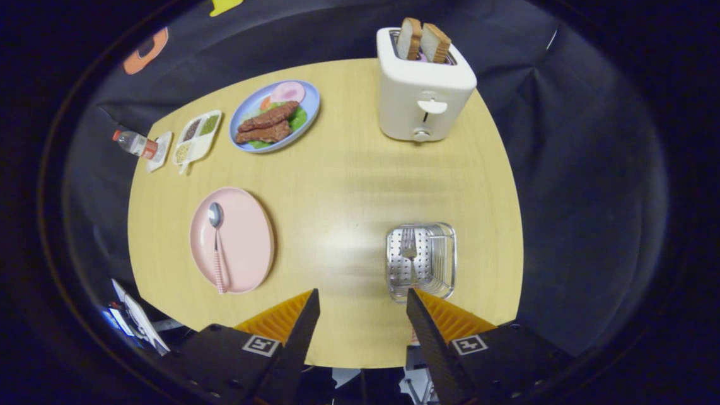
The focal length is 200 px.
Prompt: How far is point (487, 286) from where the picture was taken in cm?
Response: 27.4 cm

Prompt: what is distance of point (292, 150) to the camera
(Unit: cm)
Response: 35.6 cm

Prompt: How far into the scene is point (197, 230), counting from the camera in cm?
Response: 30.5 cm

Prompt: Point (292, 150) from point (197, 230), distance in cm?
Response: 26.9 cm

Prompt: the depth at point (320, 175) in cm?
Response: 34.2 cm

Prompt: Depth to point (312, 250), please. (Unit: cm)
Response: 31.1 cm

